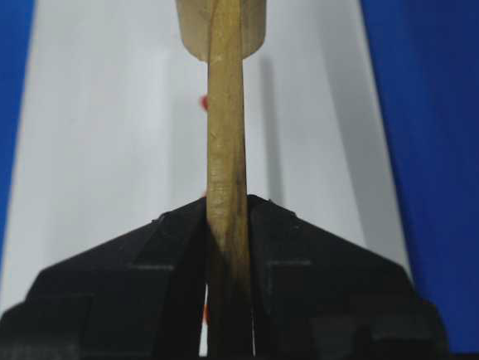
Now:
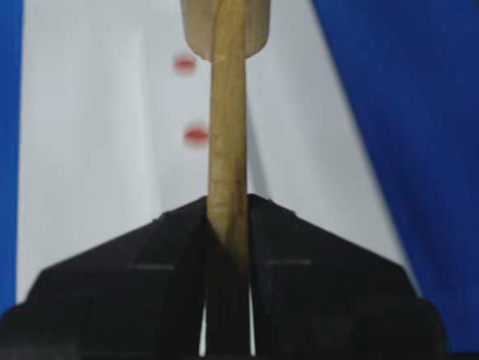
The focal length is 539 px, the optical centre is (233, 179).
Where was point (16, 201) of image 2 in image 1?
[2, 246]
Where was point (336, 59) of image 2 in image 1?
[385, 102]
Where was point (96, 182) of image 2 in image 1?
[97, 231]
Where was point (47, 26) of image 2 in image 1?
[58, 25]
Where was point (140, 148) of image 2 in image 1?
[152, 193]
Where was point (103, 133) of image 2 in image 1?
[111, 168]
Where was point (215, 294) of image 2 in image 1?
on the gripper
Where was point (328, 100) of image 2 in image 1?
[372, 154]
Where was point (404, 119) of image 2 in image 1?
[455, 186]
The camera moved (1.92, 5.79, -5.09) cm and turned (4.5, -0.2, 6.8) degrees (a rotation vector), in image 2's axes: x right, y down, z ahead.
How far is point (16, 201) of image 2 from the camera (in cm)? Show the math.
Same point in image 1: (2, 246)
Lens distortion: small
Corrected for the turn = (2, 246) rotated by (-4.5, 0.2, -6.8) degrees = (13, 317)
Shift in y = 317 - 201 = 116 px
Pixels from centre = 317 - 179 = 138 px
Depth = (focal length * move down - pixels from centre * move ahead) / shift = (539 * 5.79 - 138 * (-5.09)) / 116 = (3120.81 - (-702.42)) / 116 = 3823.23 / 116 = 33.0 cm
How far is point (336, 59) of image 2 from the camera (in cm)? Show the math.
Same point in image 1: (385, 102)
Lens distortion: small
Corrected for the turn = (385, 102) rotated by (-4.5, 0.2, -6.8) degrees = (378, 127)
Shift in y = 127 - 59 = 68 px
Pixels from centre = 127 - 179 = -52 px
Depth = (focal length * move down - pixels from centre * move ahead) / shift = (539 * 5.79 - (-52) * (-5.09)) / 68 = (3120.81 - 264.68) / 68 = 2856.13 / 68 = 42.0 cm
